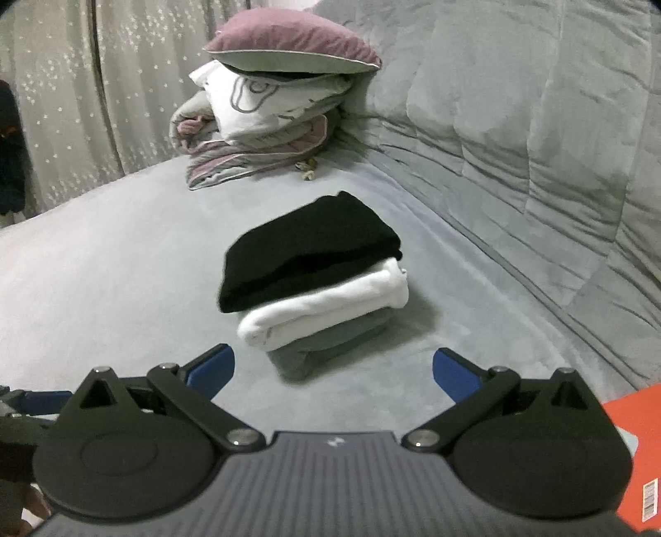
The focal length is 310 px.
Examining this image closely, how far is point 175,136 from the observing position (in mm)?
788

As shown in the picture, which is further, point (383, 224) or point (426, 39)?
point (426, 39)

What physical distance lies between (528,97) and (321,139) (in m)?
0.64

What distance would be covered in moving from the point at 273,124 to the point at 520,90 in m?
0.60

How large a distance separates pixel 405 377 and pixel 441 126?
1.325ft

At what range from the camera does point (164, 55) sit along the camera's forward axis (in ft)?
5.14

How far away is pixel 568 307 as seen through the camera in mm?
279

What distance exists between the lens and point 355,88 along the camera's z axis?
2.332ft

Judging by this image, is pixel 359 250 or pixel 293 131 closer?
pixel 359 250

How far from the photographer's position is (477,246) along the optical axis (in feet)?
1.35

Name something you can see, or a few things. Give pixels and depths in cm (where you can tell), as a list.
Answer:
- orange box (640,446)
- padded grey backrest (537,145): 29.3 cm
- spotted curtain (83,103)

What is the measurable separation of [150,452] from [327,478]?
35 millimetres

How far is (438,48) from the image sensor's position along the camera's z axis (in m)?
0.43

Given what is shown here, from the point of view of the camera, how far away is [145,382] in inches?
2.99

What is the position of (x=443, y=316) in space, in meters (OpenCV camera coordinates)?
(0.126, 0.051, 0.338)

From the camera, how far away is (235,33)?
0.49 m

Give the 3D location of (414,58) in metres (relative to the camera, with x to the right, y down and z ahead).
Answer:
(0.163, -0.431, 0.492)

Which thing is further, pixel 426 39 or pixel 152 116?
pixel 152 116
